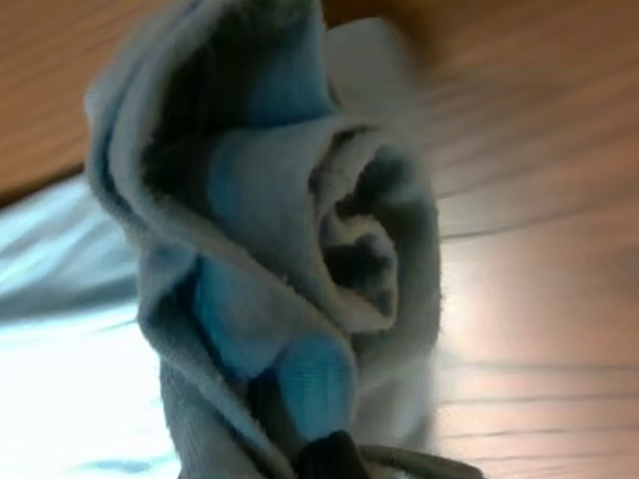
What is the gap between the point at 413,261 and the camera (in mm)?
155

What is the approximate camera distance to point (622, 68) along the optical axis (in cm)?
12.8

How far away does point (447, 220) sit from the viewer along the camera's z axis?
15.4cm

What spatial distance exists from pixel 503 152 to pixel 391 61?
39 millimetres

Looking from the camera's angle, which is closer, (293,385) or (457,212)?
(293,385)

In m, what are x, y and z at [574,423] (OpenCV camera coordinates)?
(0.092, 0.067, 0.196)

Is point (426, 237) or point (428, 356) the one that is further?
point (428, 356)

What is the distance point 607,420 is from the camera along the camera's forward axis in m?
0.194

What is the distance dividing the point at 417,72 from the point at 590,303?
9.1 cm

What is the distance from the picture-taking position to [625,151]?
0.139 m

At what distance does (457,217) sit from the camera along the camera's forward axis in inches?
6.04

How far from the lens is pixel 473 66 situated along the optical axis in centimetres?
13.0

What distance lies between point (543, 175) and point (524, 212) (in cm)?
1.2

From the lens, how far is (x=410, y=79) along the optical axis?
0.434ft

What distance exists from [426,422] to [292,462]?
0.463ft

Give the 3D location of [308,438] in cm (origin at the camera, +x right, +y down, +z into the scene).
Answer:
(-0.2, 2.8, 7.4)

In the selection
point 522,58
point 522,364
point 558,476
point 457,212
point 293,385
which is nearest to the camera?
point 293,385

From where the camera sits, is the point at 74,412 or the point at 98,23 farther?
the point at 74,412

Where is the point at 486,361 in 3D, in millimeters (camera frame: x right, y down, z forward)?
(57, 42, 183)

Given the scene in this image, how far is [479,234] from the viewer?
156 millimetres

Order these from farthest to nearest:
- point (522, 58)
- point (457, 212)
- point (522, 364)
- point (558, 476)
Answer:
point (558, 476)
point (522, 364)
point (457, 212)
point (522, 58)

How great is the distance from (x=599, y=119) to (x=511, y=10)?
0.119ft

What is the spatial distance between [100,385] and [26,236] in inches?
2.96
